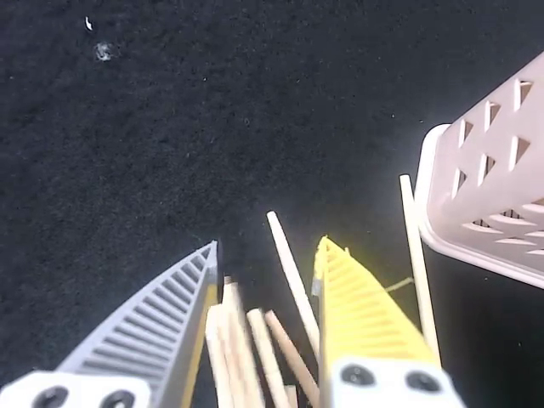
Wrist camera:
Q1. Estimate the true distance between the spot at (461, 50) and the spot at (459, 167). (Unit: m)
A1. Estimated: 0.107 metres.

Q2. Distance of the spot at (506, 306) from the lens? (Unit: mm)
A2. That's 188 millimetres.

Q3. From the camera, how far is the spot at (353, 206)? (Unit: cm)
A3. Its depth is about 18.9 centimetres.

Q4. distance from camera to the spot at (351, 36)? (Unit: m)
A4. Maybe 0.223 metres.

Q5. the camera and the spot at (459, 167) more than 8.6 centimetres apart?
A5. yes

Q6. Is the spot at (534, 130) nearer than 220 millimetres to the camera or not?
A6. yes

